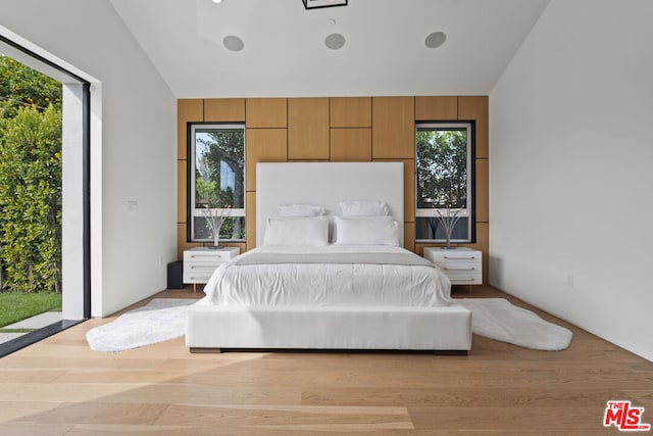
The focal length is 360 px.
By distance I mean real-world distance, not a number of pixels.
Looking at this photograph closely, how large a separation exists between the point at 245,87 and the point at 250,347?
327 cm

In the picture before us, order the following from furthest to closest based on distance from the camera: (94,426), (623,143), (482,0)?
(482,0) → (623,143) → (94,426)

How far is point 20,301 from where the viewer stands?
11.5 ft

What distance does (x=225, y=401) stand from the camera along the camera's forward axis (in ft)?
5.97

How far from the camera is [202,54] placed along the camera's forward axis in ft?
13.2

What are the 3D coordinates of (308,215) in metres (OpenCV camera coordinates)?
(-0.22, -0.02, 4.34)

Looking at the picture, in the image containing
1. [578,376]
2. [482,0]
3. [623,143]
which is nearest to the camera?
[578,376]

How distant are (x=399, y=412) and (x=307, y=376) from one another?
60 cm

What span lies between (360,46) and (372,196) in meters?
1.72

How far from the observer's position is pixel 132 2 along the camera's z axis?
11.1 ft

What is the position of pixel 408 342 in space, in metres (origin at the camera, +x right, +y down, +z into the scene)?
(0.55, 0.84, 2.39)

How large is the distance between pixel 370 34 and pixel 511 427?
3625 millimetres

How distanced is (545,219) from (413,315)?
6.45ft

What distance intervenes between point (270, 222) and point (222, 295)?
1.67m

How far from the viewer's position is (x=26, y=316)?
330 centimetres

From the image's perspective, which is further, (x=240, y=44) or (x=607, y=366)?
(x=240, y=44)

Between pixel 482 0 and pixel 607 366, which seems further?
pixel 482 0

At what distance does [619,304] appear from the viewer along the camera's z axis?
2.54 m

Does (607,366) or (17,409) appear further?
(607,366)

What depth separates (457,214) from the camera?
4.64 m

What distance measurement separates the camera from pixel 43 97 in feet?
12.3

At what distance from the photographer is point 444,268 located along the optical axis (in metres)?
4.11

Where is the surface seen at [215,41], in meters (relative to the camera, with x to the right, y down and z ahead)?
(-1.20, -1.91, 3.86)
